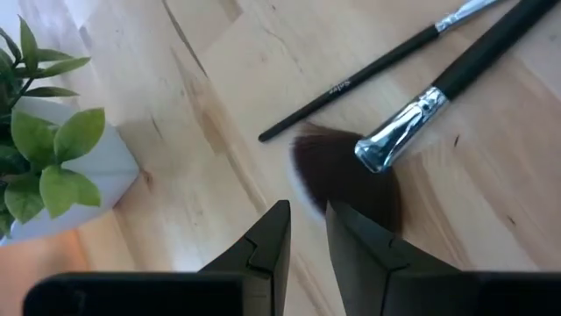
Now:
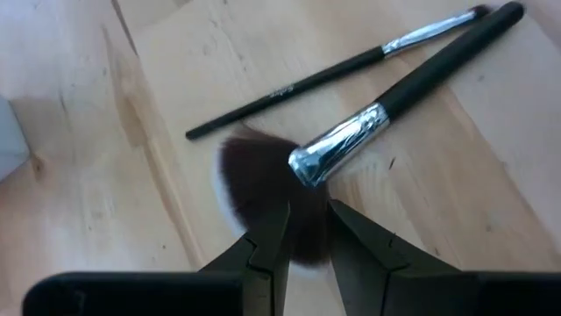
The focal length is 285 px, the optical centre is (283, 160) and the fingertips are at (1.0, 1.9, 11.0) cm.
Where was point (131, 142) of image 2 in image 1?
[214, 150]
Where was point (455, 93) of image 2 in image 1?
[521, 59]
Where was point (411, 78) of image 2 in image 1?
[469, 55]
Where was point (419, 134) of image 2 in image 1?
[483, 108]
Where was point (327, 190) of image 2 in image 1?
[394, 174]
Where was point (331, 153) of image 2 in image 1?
[394, 139]
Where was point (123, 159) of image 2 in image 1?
[210, 165]
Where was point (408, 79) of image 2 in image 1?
[466, 56]
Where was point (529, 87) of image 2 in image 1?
out of view
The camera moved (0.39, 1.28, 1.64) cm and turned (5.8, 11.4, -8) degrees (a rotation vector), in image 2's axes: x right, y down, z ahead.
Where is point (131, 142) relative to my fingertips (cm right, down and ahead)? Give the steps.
Match in image 1: (214, 150)
Lens distortion: small
Without the rotation = (214, 150) rotated by (-5.8, -11.4, 8) degrees = (150, 165)
Shift in y = 165 - 142 = 23 px
Pixels from centre = 165 - 160 = 5 px
Depth = (focal length * move down - pixels from centre * move ahead) / shift = (285 * 1.28 - 5 * 1.64) / 23 = (364.8 - 8.2) / 23 = 356.6 / 23 = 15.5 cm
Right of the camera = (x - centre x) * depth / focal length = (131 - 283) * 15.5 / 285 = -8.3 cm
Down from the camera = (y - centre y) * depth / focal length = (142 - 160) * 15.5 / 285 = -1.0 cm
From the fingertips = (right, down, depth) - fingertips = (-8.3, -1.0, 15.5) - (1.0, 1.9, 11.0) = (-9.3, -2.9, 4.5) cm
Would the fingertips close on that exact spot? no
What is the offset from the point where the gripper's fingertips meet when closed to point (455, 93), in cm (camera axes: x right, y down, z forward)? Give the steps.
Match in image 1: (521, 59)
Lens distortion: small
Without the rotation = (521, 59) rotated by (-5.8, -11.4, 8) degrees = (441, 126)
Shift in y = 126 - 93 = 33 px
Pixels from centre = 126 - 160 = -34 px
Depth = (focal length * move down - pixels from centre * move ahead) / shift = (285 * 1.28 - (-34) * 1.64) / 33 = (364.8 - (-55.76)) / 33 = 420.56 / 33 = 12.7 cm
Right of the camera = (x - centre x) * depth / focal length = (455 - 283) * 12.7 / 285 = 7.7 cm
Down from the camera = (y - centre y) * depth / focal length = (93 - 160) * 12.7 / 285 = -3.0 cm
From the fingertips = (right, down, depth) - fingertips = (7.7, -3.0, 12.7) - (1.0, 1.9, 11.0) = (6.7, -4.9, 1.7) cm
Would the fingertips close on that exact spot? no
